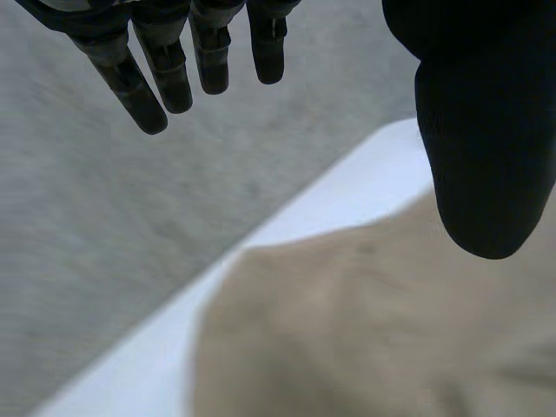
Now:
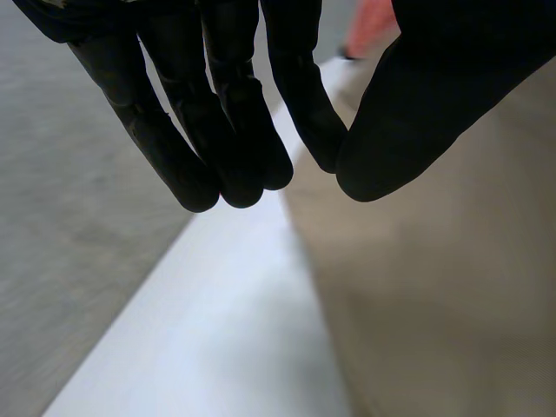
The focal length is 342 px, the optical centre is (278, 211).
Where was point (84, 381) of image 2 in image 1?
[137, 350]
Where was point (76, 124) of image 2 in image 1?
[184, 136]
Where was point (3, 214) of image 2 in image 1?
[113, 198]
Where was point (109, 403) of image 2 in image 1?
[156, 377]
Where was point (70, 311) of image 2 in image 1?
[140, 288]
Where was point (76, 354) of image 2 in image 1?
[134, 325]
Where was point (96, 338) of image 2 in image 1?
[153, 316]
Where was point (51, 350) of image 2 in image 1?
[118, 316]
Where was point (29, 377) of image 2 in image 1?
[98, 332]
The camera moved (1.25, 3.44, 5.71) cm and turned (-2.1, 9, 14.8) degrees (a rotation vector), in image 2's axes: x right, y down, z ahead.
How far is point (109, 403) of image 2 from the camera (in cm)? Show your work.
Same point in image 1: (156, 377)
Lens distortion: small
Without the rotation = (156, 377) rotated by (2.1, -9, -14.8) degrees = (144, 405)
Disparity in x = 144 − 109 = 35 px
Pixels from centre = 144 − 278 = -134 px
Depth = (focal length × move right − pixels from centre × move ahead) / disparity = (342 × 1.25 − (-134) × 5.71) / 35 = (427.5 − (-765.14)) / 35 = 1192.64 / 35 = 34.1 cm
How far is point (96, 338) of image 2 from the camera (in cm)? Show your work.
Same point in image 1: (153, 316)
Lens distortion: small
Without the rotation = (153, 316) rotated by (2.1, -9, -14.8) degrees = (123, 346)
Disparity in x = 123 − 96 = 27 px
Pixels from centre = 123 − 278 = -155 px
Depth = (focal length × move right − pixels from centre × move ahead) / disparity = (342 × 1.25 − (-155) × 5.71) / 27 = (427.5 − (-885.05)) / 27 = 1312.55 / 27 = 48.6 cm
